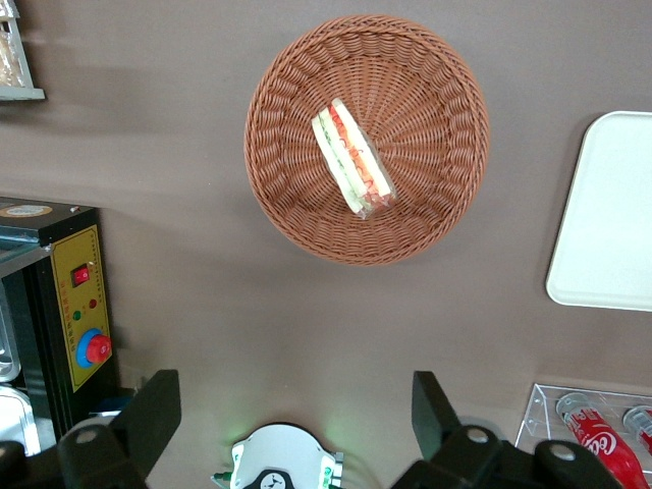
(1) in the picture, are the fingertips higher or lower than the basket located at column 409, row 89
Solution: Lower.
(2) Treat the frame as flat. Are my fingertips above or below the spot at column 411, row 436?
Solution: Above.
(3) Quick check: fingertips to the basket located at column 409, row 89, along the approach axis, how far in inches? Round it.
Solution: 14 in.
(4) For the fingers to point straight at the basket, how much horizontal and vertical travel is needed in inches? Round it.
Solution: Right: 4 in; up: 8 in.
